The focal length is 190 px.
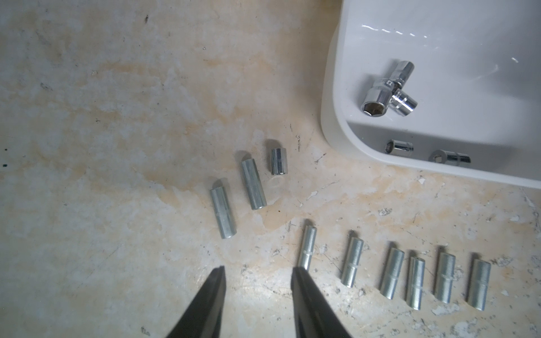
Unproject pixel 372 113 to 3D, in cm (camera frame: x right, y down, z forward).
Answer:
(11.5, -5.5, 19.9)

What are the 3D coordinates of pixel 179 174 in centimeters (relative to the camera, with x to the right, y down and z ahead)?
(-9.0, 0.5, 20.3)

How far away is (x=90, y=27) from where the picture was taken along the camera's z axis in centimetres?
21.0

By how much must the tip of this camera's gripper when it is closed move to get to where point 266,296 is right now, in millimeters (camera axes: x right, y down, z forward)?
(3, 74, 103)

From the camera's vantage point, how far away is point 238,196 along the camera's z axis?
0.203 metres

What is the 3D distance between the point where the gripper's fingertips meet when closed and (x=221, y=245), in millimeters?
117

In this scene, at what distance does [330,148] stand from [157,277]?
0.730 feet

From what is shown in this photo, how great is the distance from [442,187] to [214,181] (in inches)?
9.87

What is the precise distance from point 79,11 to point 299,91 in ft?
0.851

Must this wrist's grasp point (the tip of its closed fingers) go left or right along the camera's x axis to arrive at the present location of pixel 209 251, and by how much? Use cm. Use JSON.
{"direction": "left", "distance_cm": 5.7}

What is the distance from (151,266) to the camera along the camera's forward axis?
19.7cm

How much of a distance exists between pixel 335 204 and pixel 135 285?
22.4 centimetres

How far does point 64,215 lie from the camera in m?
0.198

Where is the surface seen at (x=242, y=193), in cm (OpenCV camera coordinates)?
(-2.3, 2.5, 20.3)

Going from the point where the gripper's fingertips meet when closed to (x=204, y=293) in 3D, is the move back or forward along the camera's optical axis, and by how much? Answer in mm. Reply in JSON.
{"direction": "back", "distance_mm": 21}

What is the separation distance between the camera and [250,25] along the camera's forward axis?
214 mm

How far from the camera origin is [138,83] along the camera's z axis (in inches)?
8.18

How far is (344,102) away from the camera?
208 millimetres

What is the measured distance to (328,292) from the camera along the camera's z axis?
20.0 centimetres

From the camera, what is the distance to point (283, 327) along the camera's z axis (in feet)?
0.645

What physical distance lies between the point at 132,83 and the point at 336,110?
214mm

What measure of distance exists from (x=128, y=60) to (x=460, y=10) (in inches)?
13.34
